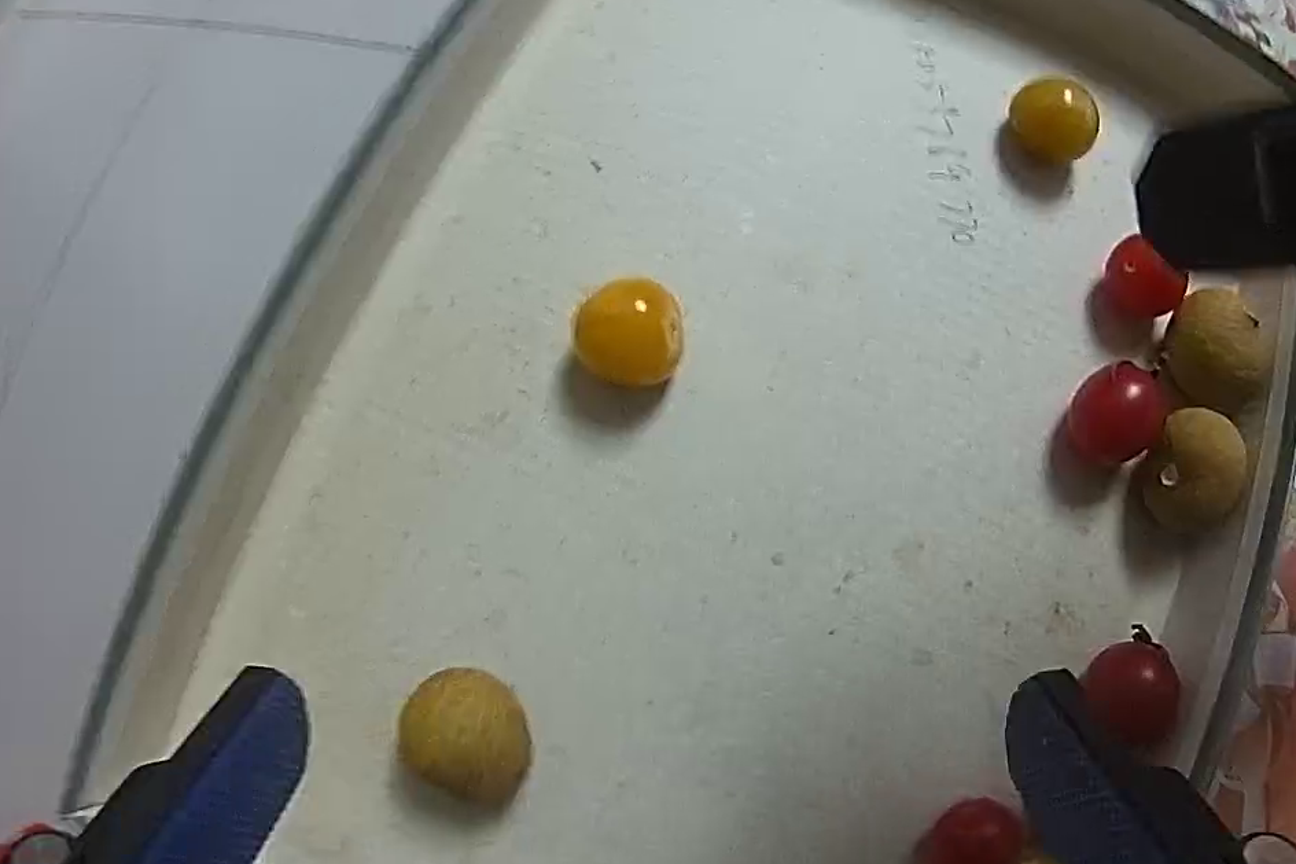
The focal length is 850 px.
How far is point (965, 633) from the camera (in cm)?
17.0
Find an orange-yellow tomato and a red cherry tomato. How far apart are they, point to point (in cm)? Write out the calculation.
Orange-yellow tomato: at (629, 338), depth ≈ 16.5 cm
Red cherry tomato: at (1116, 412), depth ≈ 16.3 cm
Difference in the image plane ≈ 10.5 cm
Depth difference = 16.5 - 16.3 = 0.2 cm
Total distance = √(difference in the image plane² + depth difference²) = √(10.5² + 0.2²) = 10.5 cm
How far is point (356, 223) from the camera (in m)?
0.17
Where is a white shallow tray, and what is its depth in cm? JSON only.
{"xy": [766, 605], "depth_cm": 17.1}
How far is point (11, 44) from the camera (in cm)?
91.5
